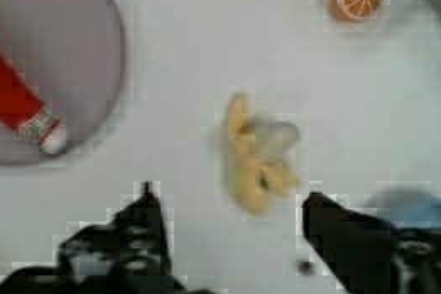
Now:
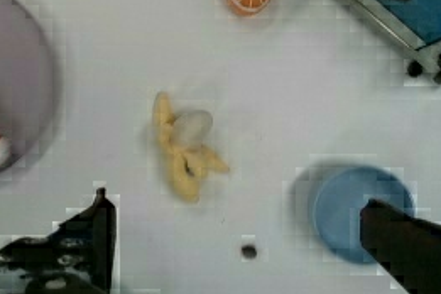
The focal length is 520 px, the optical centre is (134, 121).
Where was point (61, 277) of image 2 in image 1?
on the gripper
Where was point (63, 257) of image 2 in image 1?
on the gripper
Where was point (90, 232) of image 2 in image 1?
on the gripper
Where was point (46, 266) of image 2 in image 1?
on the gripper
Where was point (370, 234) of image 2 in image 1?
on the gripper
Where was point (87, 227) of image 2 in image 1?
on the gripper
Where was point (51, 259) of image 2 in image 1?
on the gripper
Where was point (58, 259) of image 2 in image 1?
on the gripper
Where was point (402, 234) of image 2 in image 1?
on the gripper
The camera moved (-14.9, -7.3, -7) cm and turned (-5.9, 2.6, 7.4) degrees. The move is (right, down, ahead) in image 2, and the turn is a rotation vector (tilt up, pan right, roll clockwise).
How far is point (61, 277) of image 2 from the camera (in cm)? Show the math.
Same point in image 1: it moves with the camera, so can't triangulate
Estimated depth: about 10.4 cm
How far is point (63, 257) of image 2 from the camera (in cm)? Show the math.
Same point in image 1: it moves with the camera, so can't triangulate
Estimated depth: about 12.1 cm
